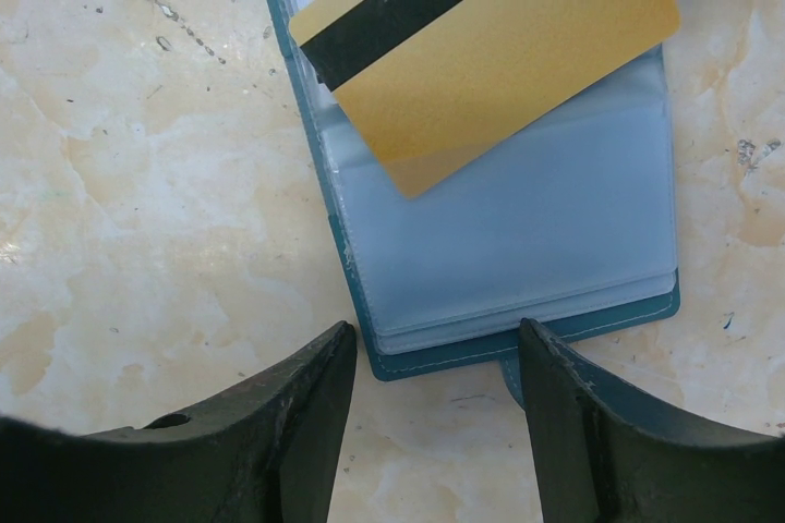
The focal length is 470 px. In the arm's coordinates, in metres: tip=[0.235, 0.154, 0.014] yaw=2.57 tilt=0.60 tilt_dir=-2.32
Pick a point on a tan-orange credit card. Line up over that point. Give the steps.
Tan-orange credit card: at (443, 71)
Going straight down, the gripper lands at: (435, 329)
Gap right in the image ~ 0.000 m
Gap up in the image ~ 0.075 m
Image right, in the arm's axes = (cos(yaw), sin(yaw)) = (cos(2.57), sin(2.57)) = (-0.841, 0.541)
Image up, in the arm's axes = (-sin(yaw), cos(yaw)) = (-0.541, -0.841)
Move = gap right * image right + gap up * image up = 0.000 * (-0.841, 0.541) + 0.075 * (-0.541, -0.841) = (-0.041, -0.063) m
New position = tip + move = (0.235, 0.154) + (-0.041, -0.063) = (0.194, 0.091) m
Length of the move = sqrt((-0.041)**2 + (-0.063)**2) = 0.075 m
Lined up to begin with (within 0.02 m)? 0.075 >= 0.02, so no
